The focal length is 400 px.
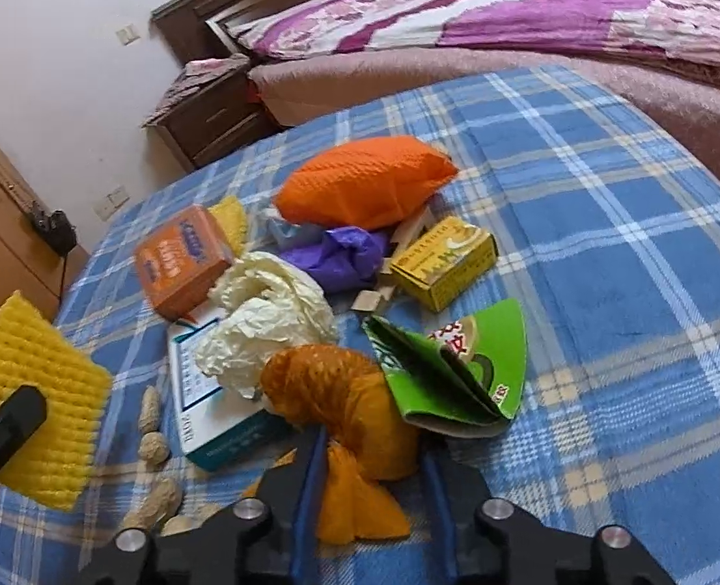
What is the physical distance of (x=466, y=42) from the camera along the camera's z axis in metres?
0.753

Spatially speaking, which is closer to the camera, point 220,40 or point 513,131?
point 513,131

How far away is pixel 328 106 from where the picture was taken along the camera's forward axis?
1239 mm

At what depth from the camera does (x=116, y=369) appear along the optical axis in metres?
0.234

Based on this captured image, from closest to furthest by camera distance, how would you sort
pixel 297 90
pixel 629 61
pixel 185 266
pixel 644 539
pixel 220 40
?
pixel 644 539 → pixel 185 266 → pixel 629 61 → pixel 297 90 → pixel 220 40

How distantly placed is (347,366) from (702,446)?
125mm

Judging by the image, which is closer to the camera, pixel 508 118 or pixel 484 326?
pixel 484 326

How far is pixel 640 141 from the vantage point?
20.4cm

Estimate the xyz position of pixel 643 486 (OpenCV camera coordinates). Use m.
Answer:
(0.090, 0.059, 0.092)

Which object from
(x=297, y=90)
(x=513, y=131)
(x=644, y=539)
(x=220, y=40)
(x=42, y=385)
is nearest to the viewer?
(x=644, y=539)

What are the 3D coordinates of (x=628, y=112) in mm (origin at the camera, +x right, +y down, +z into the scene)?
(202, -145, 233)

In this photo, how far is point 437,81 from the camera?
80.9 cm

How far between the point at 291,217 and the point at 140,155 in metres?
1.892

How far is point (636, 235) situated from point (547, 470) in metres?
0.122

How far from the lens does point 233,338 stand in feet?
0.460

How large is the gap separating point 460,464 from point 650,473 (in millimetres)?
69

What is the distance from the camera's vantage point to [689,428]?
0.096m

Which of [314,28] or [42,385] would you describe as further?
[314,28]

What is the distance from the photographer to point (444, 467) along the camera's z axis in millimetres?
92

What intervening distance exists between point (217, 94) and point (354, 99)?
2.392 ft

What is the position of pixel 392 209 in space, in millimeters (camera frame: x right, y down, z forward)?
(16, -40, 192)

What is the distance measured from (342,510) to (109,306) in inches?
11.65

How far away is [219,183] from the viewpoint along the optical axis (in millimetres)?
373
